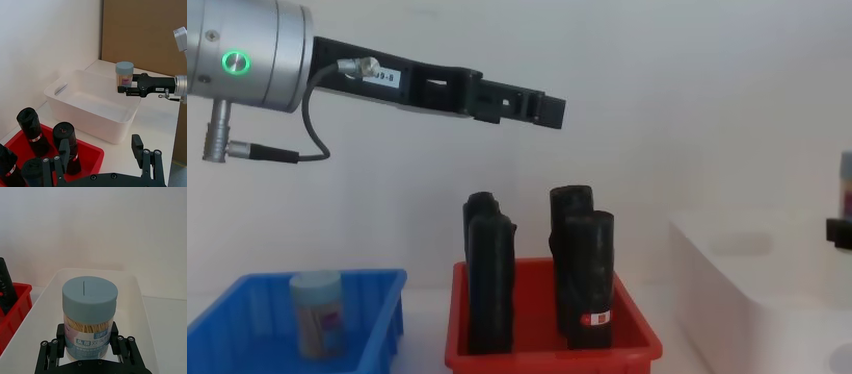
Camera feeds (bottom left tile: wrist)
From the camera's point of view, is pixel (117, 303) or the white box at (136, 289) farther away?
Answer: pixel (117, 303)
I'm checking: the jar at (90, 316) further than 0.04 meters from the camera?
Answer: yes
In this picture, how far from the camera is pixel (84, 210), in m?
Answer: 0.37 meters
